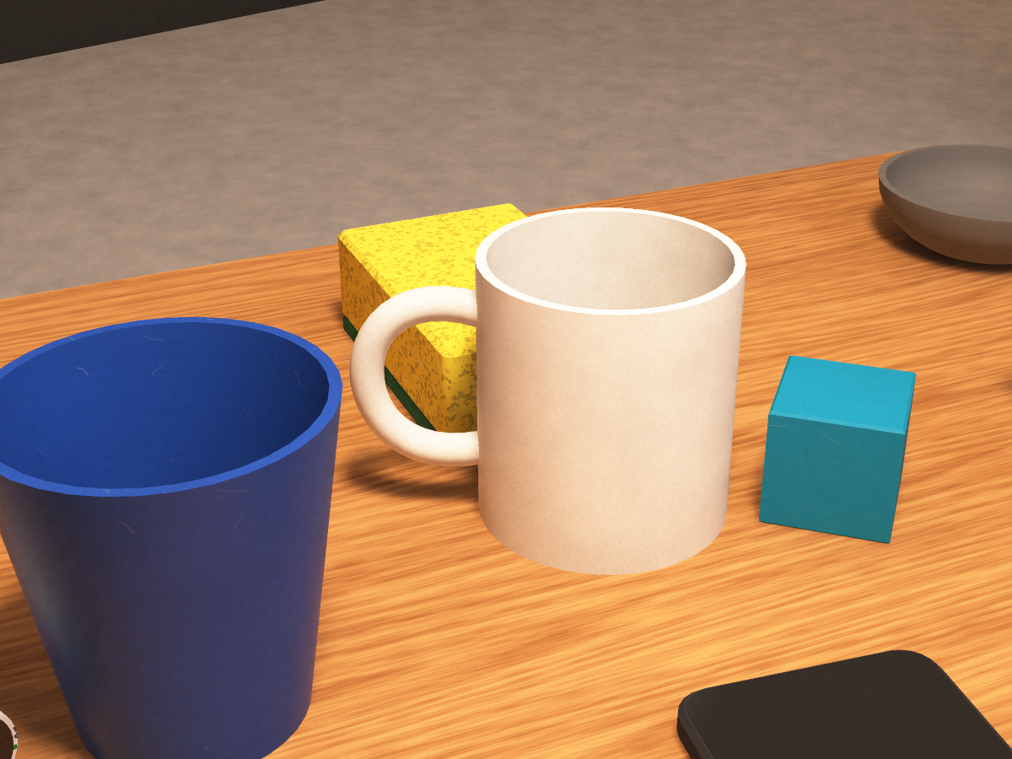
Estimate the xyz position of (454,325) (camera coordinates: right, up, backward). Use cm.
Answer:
(-1.6, 1.7, -47.0)

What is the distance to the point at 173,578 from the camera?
31.0 cm

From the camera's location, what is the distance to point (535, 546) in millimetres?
422

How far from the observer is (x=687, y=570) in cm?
42.1

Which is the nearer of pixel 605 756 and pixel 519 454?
pixel 605 756

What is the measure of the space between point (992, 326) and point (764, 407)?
0.114 meters

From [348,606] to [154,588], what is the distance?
0.336 feet

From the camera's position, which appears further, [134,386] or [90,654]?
[134,386]

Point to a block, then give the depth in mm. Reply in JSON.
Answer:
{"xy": [837, 448], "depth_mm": 423}

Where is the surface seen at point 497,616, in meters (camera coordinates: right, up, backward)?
(-0.002, -0.064, -0.402)

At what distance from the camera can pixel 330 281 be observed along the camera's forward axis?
0.598 m

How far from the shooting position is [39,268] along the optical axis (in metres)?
2.117

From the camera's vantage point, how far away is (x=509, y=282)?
44.0cm

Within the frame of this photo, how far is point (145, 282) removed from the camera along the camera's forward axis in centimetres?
59.7

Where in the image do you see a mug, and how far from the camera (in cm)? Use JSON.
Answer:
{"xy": [584, 386], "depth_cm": 39.2}

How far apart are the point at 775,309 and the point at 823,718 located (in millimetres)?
247

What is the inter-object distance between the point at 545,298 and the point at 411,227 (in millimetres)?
106

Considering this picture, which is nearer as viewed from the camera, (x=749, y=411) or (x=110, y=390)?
(x=110, y=390)

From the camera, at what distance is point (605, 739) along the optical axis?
35.9 centimetres
